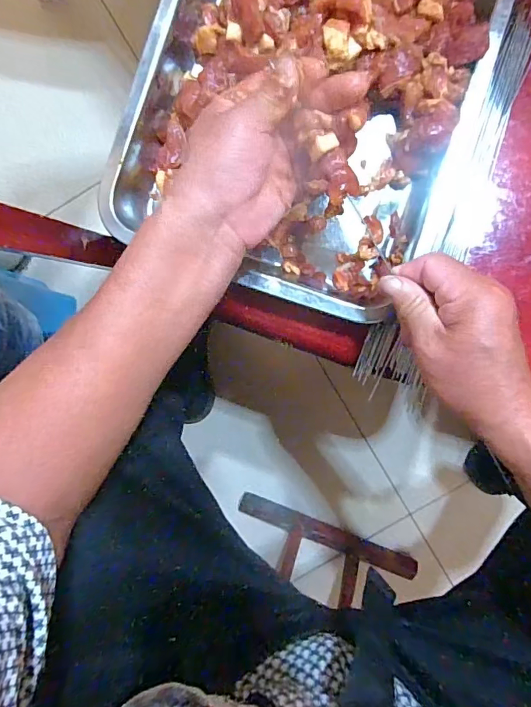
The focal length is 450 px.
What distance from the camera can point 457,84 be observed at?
1.038 ft

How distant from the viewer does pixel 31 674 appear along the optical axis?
0.27 m

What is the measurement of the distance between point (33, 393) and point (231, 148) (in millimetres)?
180

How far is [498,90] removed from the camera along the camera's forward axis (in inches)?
13.41

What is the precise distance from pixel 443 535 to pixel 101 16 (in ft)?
3.84

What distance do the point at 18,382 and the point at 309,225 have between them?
235mm

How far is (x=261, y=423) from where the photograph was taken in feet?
2.72

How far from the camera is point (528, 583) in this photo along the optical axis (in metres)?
0.41

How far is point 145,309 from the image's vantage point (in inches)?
10.37

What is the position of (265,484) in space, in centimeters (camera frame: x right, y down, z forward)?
(0.3, 22.3, 81.9)

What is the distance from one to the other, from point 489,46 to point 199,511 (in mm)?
443

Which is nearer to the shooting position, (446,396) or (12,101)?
(446,396)

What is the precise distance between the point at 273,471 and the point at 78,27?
3.130ft

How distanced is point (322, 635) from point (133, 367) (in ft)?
0.88

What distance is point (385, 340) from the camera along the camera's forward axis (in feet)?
1.19

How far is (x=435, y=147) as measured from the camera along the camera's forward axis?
12.57 inches

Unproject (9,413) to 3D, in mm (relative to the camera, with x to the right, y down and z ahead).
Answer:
(-143, 32, 268)

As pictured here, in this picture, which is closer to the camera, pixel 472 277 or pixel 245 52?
pixel 472 277

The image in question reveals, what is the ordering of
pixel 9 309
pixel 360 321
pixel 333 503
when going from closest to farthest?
pixel 360 321
pixel 9 309
pixel 333 503

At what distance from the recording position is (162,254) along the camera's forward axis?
261mm

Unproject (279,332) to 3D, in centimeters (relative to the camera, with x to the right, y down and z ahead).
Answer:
(1.3, -2.0, 38.7)

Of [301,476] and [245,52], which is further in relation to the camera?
[301,476]

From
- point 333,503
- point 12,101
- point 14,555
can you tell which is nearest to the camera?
point 14,555
